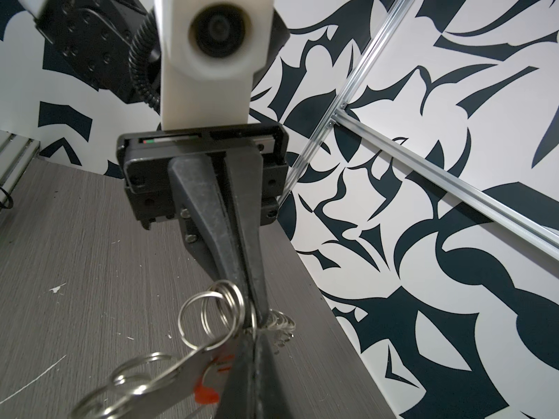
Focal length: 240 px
Is the surface at column 367, row 135 set back farther from the camera than the surface at column 247, row 253?
1. No
2. Yes
-> 2
How far does the camera sit from the surface at column 13, row 234?
1. 33 centimetres
2. 15 centimetres
3. 71 centimetres
-> 1
Give me the depth of the surface at column 331, row 219.
1. 258 centimetres
2. 173 centimetres
3. 115 centimetres
4. 77 centimetres
-> 4
From the camera, how far is the surface at column 459, row 321?
1. 51 centimetres
2. 29 centimetres
3. 88 centimetres
4. 17 centimetres
-> 1
